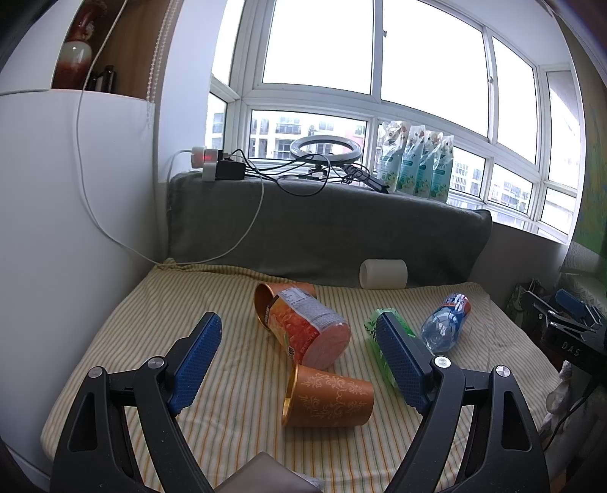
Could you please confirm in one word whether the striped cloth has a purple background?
No
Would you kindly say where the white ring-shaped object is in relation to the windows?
In front of the windows
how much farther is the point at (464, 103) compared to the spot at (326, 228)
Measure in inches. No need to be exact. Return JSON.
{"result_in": 20}
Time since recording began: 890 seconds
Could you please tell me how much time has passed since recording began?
890 seconds
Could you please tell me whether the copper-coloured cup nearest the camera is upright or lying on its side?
It is lying on its side.
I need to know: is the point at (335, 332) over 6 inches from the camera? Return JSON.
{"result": true}
